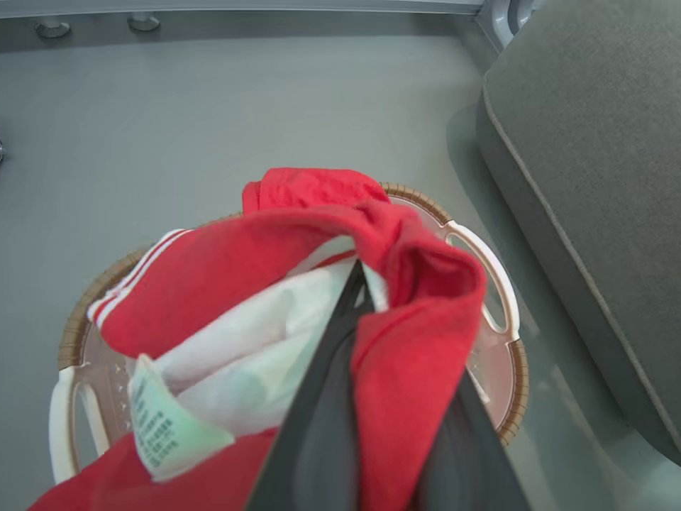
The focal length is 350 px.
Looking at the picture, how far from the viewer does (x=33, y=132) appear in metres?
0.398

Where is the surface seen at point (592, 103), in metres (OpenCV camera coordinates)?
(0.246, -0.149, 0.306)

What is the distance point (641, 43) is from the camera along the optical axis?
26.2 cm

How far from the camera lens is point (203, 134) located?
445mm

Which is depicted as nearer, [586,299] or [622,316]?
[622,316]

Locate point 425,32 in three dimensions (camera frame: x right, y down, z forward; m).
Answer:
(0.162, -0.428, 0.631)

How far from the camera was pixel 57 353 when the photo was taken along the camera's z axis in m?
0.334

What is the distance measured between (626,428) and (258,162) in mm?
615

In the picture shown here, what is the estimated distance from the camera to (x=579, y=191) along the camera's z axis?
0.341 m

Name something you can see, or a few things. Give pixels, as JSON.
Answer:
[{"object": "red fabric", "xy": [419, 340]}, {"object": "care label", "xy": [163, 426]}]

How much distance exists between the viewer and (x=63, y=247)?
1.199 ft

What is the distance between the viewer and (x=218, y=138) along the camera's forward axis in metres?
0.448

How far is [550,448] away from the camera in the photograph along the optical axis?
405 millimetres

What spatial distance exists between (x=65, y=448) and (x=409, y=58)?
65.9 centimetres

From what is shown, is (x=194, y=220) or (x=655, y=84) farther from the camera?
(x=194, y=220)

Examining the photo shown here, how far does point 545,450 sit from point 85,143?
65.0 centimetres

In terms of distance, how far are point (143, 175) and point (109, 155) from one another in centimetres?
4.4

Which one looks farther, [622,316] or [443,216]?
[622,316]
